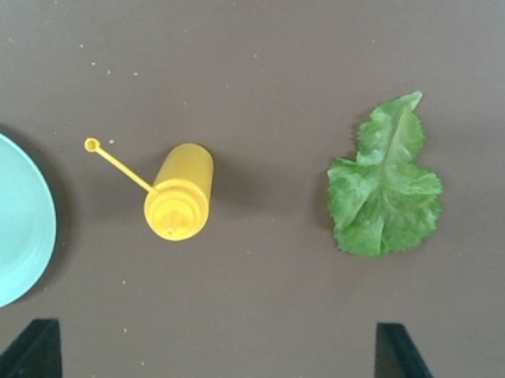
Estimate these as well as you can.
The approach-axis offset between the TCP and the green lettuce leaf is 36.5 centimetres.
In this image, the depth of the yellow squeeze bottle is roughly 38.8 centimetres.
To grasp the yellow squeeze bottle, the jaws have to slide left.
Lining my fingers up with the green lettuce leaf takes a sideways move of 13.8 centimetres right.
